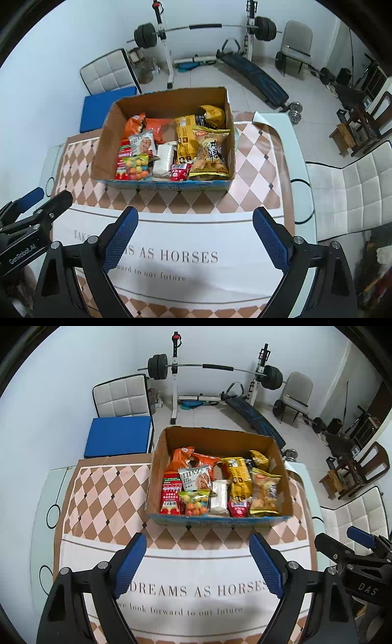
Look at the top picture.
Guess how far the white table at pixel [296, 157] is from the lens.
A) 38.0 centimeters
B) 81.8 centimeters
A
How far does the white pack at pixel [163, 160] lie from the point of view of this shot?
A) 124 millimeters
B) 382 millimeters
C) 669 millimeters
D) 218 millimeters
B
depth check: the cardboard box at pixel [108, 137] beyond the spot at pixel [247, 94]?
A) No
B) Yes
A
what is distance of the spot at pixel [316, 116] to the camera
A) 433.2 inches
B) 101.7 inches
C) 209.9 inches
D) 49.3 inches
D
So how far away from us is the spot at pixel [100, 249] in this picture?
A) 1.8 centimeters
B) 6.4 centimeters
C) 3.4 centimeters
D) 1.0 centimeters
B
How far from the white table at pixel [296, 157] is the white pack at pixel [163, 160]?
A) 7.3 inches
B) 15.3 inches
B
